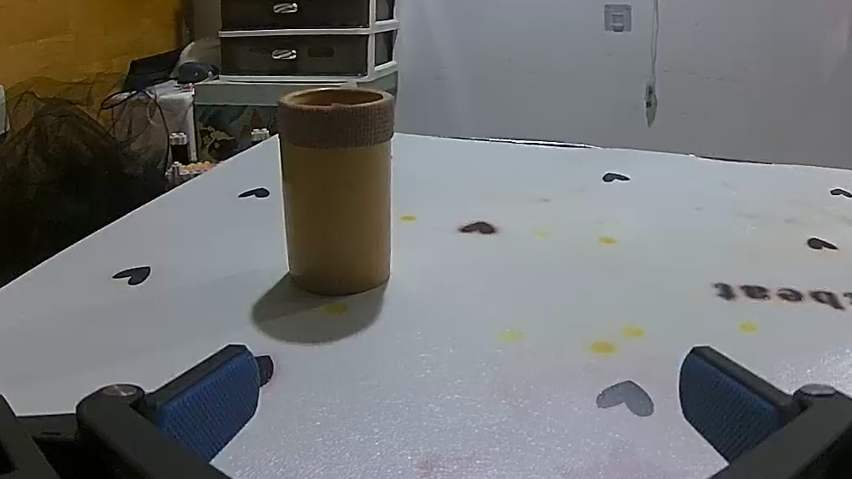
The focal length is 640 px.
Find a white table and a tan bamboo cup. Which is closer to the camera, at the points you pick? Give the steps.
White table: pixel (514, 434), depth ≈ 27.0 cm
Tan bamboo cup: pixel (336, 191), depth ≈ 37.0 cm
Depths: 27.0 < 37.0
Answer: white table
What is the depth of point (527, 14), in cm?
126.6
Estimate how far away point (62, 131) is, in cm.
83.5
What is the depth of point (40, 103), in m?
0.861
